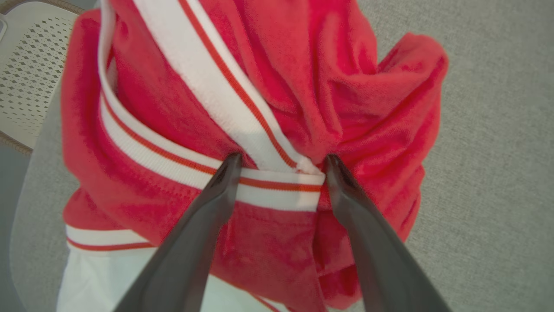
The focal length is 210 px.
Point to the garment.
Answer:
(172, 108)

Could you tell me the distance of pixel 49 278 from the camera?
0.14 meters

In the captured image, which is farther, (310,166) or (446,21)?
(446,21)

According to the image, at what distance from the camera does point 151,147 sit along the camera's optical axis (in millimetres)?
105

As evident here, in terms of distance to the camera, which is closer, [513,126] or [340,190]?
[340,190]

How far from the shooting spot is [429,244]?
135 millimetres

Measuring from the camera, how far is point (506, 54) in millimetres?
142

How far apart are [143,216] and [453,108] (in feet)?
0.65

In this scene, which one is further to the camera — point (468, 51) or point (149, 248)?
point (468, 51)

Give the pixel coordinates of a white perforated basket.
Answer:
(25,65)

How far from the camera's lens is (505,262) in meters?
0.14

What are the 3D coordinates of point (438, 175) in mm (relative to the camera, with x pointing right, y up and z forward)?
(105, -18, 135)

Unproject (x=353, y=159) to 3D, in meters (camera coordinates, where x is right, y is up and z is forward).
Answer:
(0.038, -0.005, 0.104)

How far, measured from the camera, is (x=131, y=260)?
120mm

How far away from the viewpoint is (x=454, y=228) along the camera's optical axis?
0.444 feet

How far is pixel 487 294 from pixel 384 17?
0.668 ft

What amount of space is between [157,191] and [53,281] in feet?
0.42

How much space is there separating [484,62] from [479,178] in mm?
80

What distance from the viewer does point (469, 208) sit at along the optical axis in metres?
0.14
